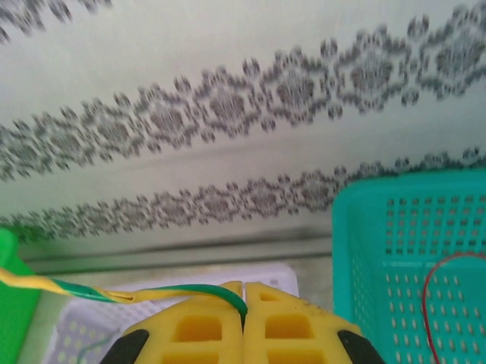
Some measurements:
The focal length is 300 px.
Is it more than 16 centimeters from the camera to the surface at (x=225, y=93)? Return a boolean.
True
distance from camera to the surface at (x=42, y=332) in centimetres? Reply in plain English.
Roughly 40.8 centimeters.
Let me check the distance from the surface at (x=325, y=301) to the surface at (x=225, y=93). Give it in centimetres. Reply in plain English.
Somewhere around 24.5 centimeters.
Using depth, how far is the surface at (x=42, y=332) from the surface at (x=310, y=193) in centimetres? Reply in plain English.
Around 40.9 centimeters.
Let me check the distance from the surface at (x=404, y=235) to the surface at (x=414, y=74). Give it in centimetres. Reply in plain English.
~15.8 centimeters
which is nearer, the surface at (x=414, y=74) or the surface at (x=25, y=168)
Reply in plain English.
The surface at (x=414, y=74) is nearer.
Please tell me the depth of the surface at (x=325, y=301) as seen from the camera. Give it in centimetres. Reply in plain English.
Approximately 33.0 centimeters.
